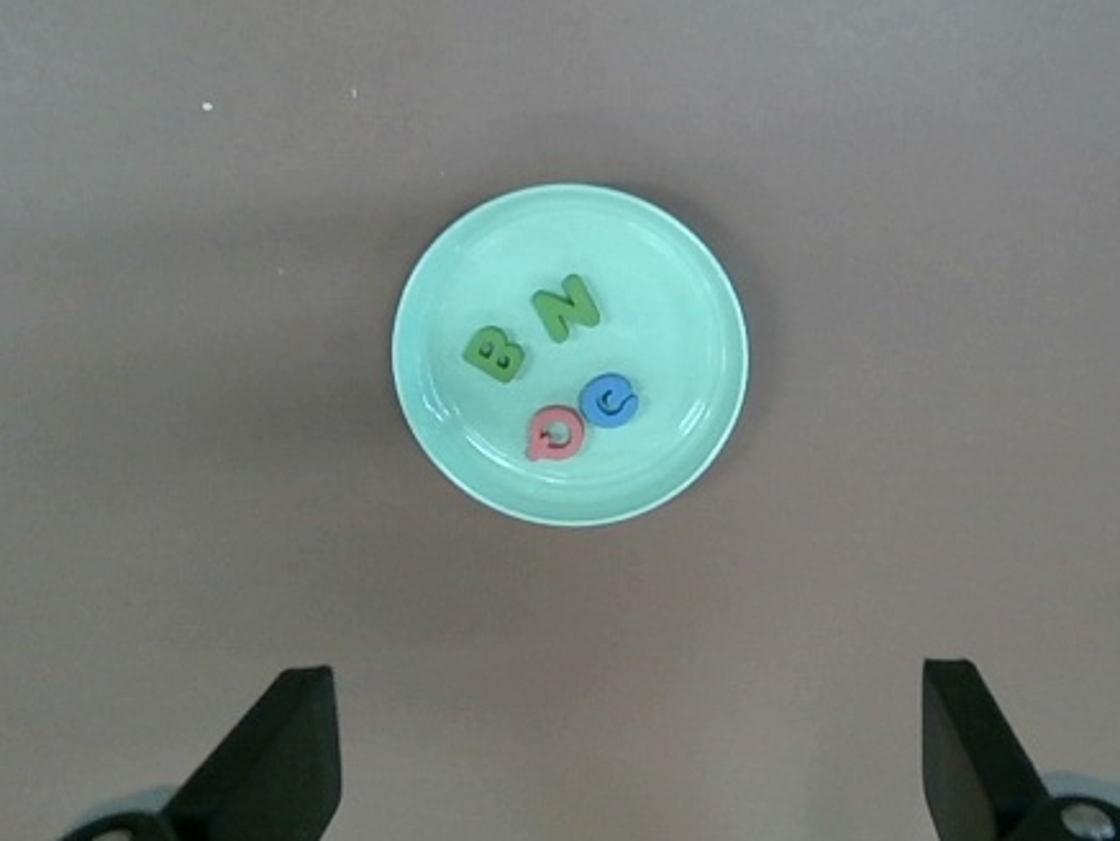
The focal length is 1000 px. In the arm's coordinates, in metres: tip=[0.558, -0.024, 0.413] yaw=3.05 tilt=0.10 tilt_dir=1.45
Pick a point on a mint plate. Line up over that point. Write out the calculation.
Mint plate: at (639, 278)
Spot straight below the gripper: (670, 267)
Offset right in the picture ≈ -0.018 m
Offset up in the picture ≈ -0.006 m
Picture right, in the arm's axes = (cos(yaw), sin(yaw)) = (cos(3.05), sin(3.05)) = (-0.996, 0.091)
Picture up, in the arm's axes = (-sin(yaw), cos(yaw)) = (-0.091, -0.996)
Move = offset right × picture right + offset up × picture up = -0.018 × (-0.996, 0.091) + (-0.006) × (-0.091, -0.996) = (0.018, 0.004) m
New position = tip + move = (0.558, -0.024) + (0.018, 0.004) = (0.576, -0.020) m
Length of the move = √(0.018² + 0.004²) = 0.018 m
Lined up before moving (within 0.02 m)? 0.018 < 0.02, so yes
